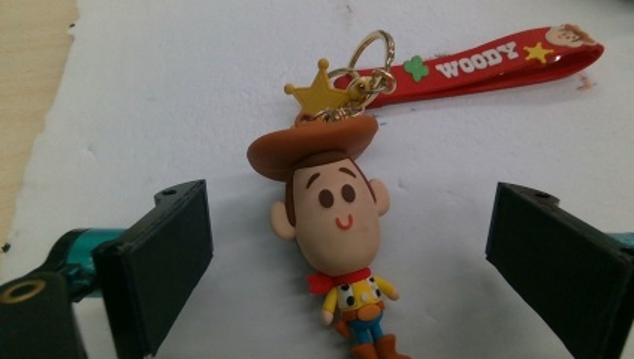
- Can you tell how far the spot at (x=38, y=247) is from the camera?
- 10.9 cm
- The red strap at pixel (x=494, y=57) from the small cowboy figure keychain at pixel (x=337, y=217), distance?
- 10.2 cm
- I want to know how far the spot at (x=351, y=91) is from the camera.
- 11.9 cm
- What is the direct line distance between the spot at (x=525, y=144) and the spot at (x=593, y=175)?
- 2.5 cm
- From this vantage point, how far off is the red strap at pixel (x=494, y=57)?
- 13.3 cm
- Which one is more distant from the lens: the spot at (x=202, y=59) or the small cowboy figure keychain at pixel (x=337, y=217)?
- the spot at (x=202, y=59)
